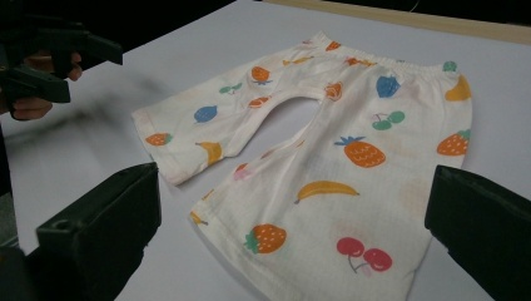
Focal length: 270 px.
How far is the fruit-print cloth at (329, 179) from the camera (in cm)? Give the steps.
True span ≈ 23.2 cm
Opposite edges: (204, 234), (471, 117)
Span in pixels = √((471 − 204)² + (234 − 117)²) = 292 px
Depth = focal length × true span ÷ span in pixels = 270 × 23.2 ÷ 292 = 21.5 cm
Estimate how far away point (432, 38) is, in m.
0.340
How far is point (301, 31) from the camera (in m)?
0.429
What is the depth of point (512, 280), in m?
0.064
